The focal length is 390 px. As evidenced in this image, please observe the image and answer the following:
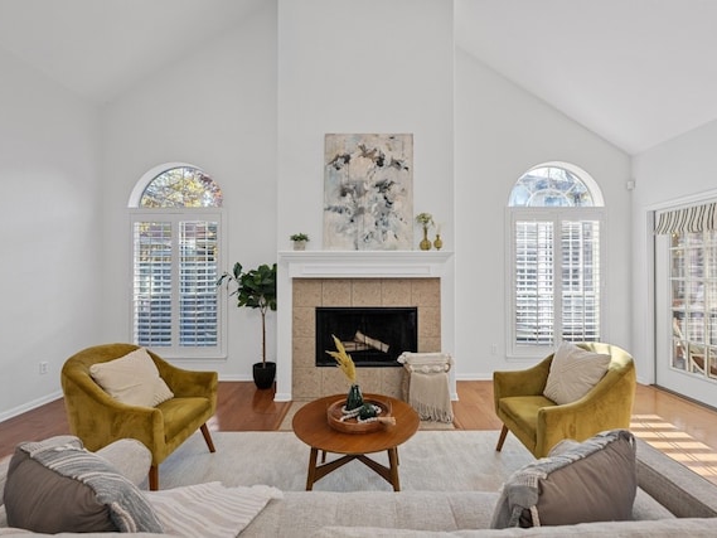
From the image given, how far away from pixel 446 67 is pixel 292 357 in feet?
11.9

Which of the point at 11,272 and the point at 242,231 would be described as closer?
the point at 11,272

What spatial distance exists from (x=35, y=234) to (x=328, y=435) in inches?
152

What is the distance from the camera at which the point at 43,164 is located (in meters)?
4.17

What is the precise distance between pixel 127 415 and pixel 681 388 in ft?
17.3

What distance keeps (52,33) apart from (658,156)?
256 inches

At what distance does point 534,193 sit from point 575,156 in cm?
66

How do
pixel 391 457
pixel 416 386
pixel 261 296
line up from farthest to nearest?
pixel 261 296 > pixel 416 386 > pixel 391 457

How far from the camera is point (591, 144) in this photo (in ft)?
16.3

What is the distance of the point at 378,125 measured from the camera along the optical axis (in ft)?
14.3

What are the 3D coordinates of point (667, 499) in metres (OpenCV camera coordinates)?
(1.03, 0.77, 1.28)

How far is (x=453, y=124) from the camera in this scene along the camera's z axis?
14.3ft

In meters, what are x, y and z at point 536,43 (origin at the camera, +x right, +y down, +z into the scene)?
(1.88, -2.39, 4.11)

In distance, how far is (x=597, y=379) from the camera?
8.21ft

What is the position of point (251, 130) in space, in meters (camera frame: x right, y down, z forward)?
(-1.36, -1.77, 5.03)

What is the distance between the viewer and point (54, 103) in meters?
4.32

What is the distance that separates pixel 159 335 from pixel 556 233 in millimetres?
5268

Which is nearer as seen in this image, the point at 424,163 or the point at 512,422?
the point at 512,422

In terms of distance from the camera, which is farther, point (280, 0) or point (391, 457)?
point (280, 0)

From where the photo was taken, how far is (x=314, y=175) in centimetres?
434

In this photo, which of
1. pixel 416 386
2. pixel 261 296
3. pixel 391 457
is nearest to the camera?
pixel 391 457

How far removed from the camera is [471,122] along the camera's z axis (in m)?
5.00

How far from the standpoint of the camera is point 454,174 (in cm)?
465
